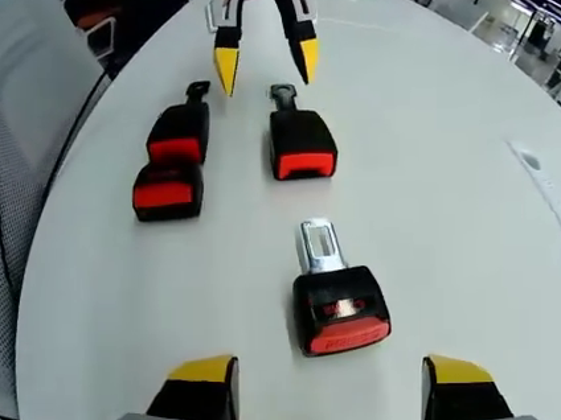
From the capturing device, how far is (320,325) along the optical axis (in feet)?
0.441

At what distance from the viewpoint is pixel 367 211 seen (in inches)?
8.52

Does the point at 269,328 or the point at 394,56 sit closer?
the point at 269,328

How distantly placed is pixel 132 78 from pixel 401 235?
17.40 inches

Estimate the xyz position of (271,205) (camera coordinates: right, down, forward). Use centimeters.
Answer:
(-0.7, -0.4, 21.7)

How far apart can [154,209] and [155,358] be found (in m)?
0.102

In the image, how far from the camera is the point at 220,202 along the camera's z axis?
21.7 centimetres

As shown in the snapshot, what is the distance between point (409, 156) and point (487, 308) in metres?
0.167

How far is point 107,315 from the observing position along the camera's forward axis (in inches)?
6.21

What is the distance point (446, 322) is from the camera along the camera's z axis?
16.0 cm

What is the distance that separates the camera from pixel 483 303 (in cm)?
16.9

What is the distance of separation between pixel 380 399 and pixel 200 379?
114 millimetres

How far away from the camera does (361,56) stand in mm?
423

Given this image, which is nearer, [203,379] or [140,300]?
[203,379]

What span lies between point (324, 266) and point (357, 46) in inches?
18.24

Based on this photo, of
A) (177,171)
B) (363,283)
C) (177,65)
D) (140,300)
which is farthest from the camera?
(177,65)

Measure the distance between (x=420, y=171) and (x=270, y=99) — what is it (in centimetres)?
18.4

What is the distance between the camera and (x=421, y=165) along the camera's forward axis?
257 mm

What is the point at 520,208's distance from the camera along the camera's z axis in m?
0.238

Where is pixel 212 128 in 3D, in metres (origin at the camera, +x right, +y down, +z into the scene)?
(-0.071, -0.084, 0.275)

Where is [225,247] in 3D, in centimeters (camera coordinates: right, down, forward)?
(-3.9, 2.5, 19.3)

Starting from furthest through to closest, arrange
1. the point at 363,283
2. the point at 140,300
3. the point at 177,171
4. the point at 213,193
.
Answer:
the point at 213,193
the point at 177,171
the point at 140,300
the point at 363,283

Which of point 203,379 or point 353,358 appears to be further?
point 353,358
